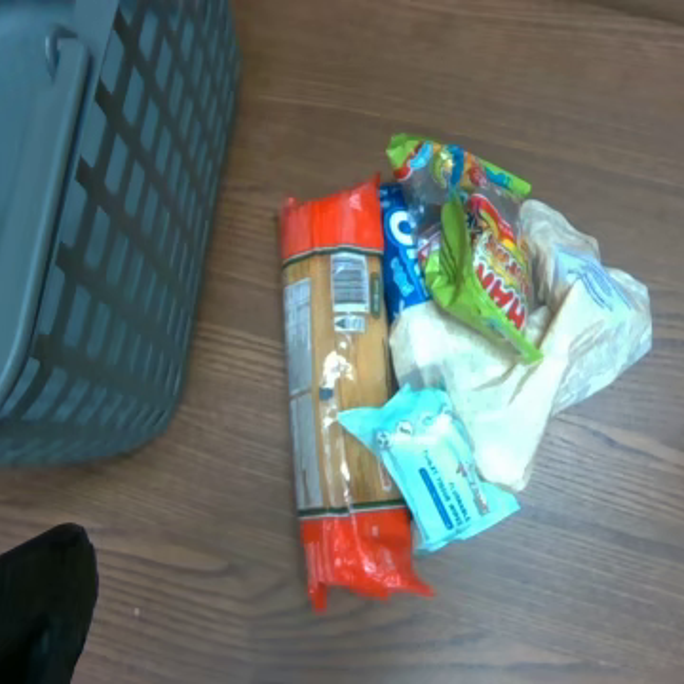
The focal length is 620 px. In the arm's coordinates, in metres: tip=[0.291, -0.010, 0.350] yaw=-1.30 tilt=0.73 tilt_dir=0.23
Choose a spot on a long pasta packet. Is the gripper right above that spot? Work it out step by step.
Long pasta packet: at (335, 398)
Where the gripper would land: (388, 524)
Error right in the picture ≈ -0.037 m
Error up in the picture ≈ 0.081 m
Picture right, in the arm's axes = (cos(yaw), sin(yaw)) = (cos(-1.30), sin(-1.30)) = (0.267, -0.964)
Picture up, in the arm's axes = (-sin(yaw), cos(yaw)) = (0.964, 0.267)
Move = error right × picture right + error up × picture up = -0.037 × (0.267, -0.964) + 0.081 × (0.964, 0.267) = (0.068, 0.057) m
New position = tip + move = (0.291, -0.010) + (0.068, 0.057) = (0.359, 0.047) m
Distance to move = √(0.068² + 0.057²) = 0.089 m
Lined up (within 0.02 m)? 0.089 ≥ 0.02, so no
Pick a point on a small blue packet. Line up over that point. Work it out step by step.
Small blue packet: at (439, 474)
Where the gripper would land: (388, 524)
Error right in the picture ≈ 0.033 m
Error up in the picture ≈ 0.032 m
Picture right, in the arm's axes = (cos(yaw), sin(yaw)) = (cos(-1.30), sin(-1.30)) = (0.267, -0.964)
Picture up, in the arm's axes = (-sin(yaw), cos(yaw)) = (0.964, 0.267)
Move = error right × picture right + error up × picture up = 0.033 × (0.267, -0.964) + 0.032 × (0.964, 0.267) = (0.040, -0.023) m
New position = tip + move = (0.291, -0.010) + (0.040, -0.023) = (0.331, -0.033) m
Distance to move = √(0.040² + (-0.023)²) = 0.046 m
Already lined up (within 0.02 m)? 0.046 ≥ 0.02, so no
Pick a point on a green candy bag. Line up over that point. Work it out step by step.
Green candy bag: at (481, 257)
Where the gripper would land: (388, 524)
Error right in the picture ≈ 0.055 m
Error up in the picture ≈ 0.166 m
Picture right, in the arm's axes = (cos(yaw), sin(yaw)) = (cos(-1.30), sin(-1.30)) = (0.267, -0.964)
Picture up, in the arm's axes = (-sin(yaw), cos(yaw)) = (0.964, 0.267)
Move = error right × picture right + error up × picture up = 0.055 × (0.267, -0.964) + 0.166 × (0.964, 0.267) = (0.175, -0.009) m
New position = tip + move = (0.291, -0.010) + (0.175, -0.009) = (0.466, -0.019) m
Distance to move = √(0.175² + (-0.009)²) = 0.175 m
Already lined up (within 0.02 m)? 0.175 ≥ 0.02, so no
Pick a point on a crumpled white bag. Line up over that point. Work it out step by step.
Crumpled white bag: at (565, 342)
Where the gripper would land: (388, 524)
Error right in the picture ≈ 0.117 m
Error up in the picture ≈ 0.120 m
Picture right, in the arm's axes = (cos(yaw), sin(yaw)) = (cos(-1.30), sin(-1.30)) = (0.267, -0.964)
Picture up, in the arm's axes = (-sin(yaw), cos(yaw)) = (0.964, 0.267)
Move = error right × picture right + error up × picture up = 0.117 × (0.267, -0.964) + 0.120 × (0.964, 0.267) = (0.147, -0.081) m
New position = tip + move = (0.291, -0.010) + (0.147, -0.081) = (0.438, -0.091) m
Distance to move = √(0.147² + (-0.081)²) = 0.168 m
Already lined up (within 0.02 m)? 0.168 ≥ 0.02, so no
